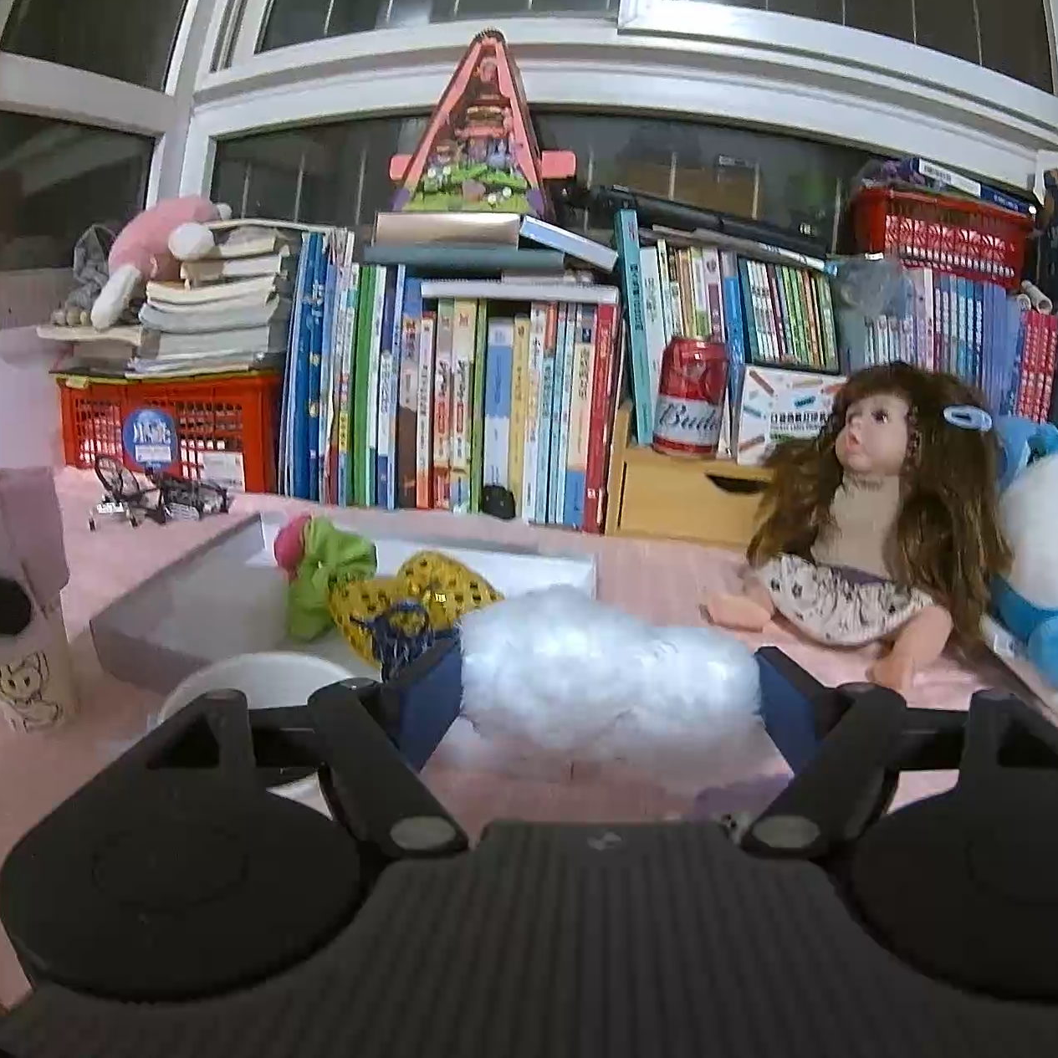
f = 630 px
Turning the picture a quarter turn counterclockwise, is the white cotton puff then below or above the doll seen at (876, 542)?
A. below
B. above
A
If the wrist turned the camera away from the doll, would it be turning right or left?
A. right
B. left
B
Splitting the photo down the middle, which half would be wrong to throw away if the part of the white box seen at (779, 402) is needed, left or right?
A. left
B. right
B
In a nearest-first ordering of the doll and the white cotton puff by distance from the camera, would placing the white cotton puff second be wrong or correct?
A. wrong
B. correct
A
